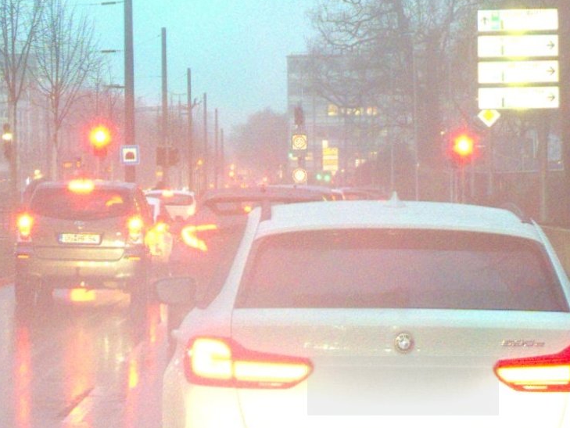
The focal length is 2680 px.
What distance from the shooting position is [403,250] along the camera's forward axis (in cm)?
981

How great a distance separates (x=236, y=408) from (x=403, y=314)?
27.8 inches

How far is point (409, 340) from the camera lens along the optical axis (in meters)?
9.77

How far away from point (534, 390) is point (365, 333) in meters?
0.65

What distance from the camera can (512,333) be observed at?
9.81 metres

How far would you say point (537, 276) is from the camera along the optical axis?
9.82 meters

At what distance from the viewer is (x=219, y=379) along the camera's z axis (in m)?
9.74

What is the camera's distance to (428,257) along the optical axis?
32.3 ft

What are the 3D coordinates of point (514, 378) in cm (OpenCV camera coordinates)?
(84, 60, 982)

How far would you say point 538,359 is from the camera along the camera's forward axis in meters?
9.79

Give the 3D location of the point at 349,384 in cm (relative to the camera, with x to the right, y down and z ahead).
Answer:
(23, 61, 966)

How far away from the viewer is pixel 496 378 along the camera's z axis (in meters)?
9.79

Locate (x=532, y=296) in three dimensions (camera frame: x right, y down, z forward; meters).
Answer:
(0.90, 0.30, 9.79)

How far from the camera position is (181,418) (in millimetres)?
9776
